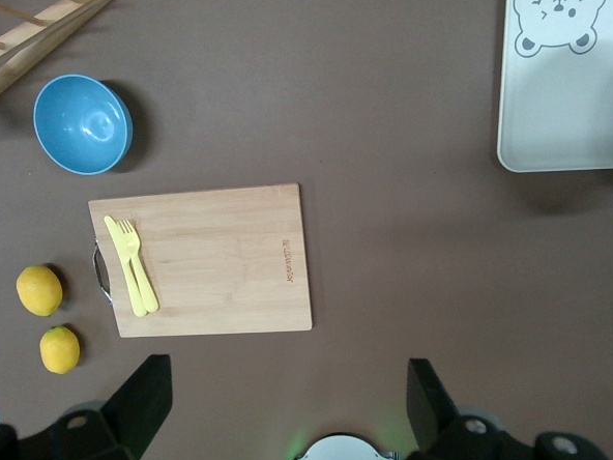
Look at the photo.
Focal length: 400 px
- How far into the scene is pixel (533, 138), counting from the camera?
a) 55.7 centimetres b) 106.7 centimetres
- a
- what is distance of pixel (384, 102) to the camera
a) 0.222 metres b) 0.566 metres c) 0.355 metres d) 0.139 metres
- b
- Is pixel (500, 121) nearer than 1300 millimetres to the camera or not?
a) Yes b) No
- a
